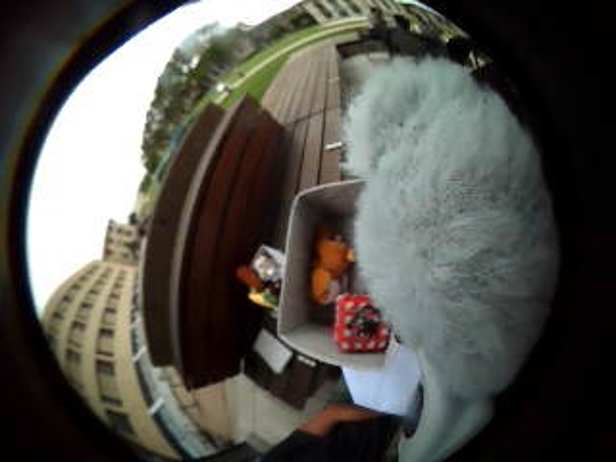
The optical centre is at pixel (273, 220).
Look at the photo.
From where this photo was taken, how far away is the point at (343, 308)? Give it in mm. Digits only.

241

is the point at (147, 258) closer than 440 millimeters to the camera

no

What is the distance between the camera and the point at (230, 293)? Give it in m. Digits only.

0.916

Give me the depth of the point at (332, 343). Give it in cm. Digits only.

25.5

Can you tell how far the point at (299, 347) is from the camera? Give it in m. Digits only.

0.245

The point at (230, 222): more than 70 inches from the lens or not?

no

